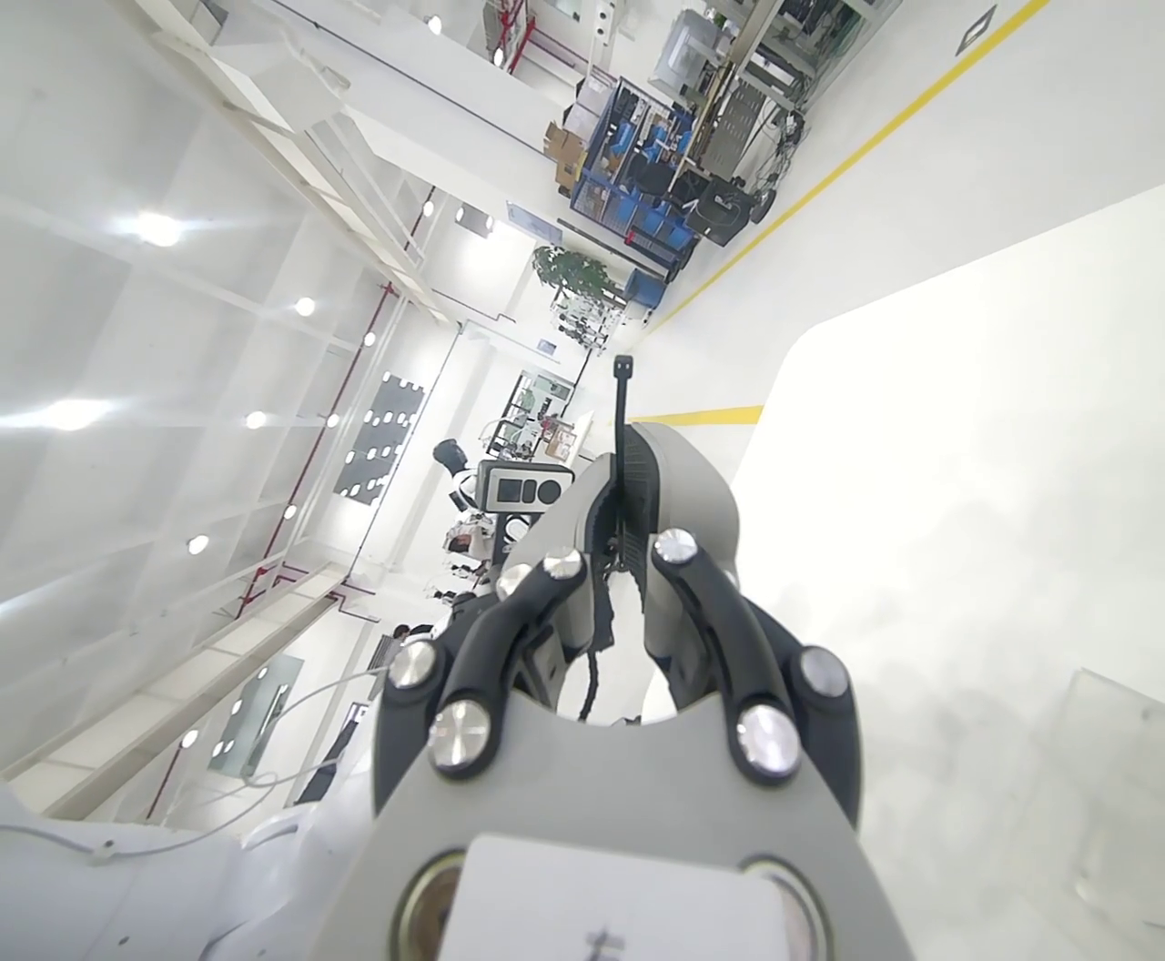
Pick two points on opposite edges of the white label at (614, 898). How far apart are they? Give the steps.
Physical size ~ 3.8 cm
Opposite edges: (454, 898), (797, 898)
Apparent size = 797 - 454 = 343 px
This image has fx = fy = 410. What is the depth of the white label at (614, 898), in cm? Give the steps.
Depth = focal length * physical size / apparent size = 410 * 3.8 / 343 = 4.5 cm
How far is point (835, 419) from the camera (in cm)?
43.8
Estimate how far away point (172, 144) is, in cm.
331.6
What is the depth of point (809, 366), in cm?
52.5
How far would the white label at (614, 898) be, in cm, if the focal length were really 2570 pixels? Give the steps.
Depth = focal length * physical size / apparent size = 2570 * 3.8 / 343 = 28.5 cm
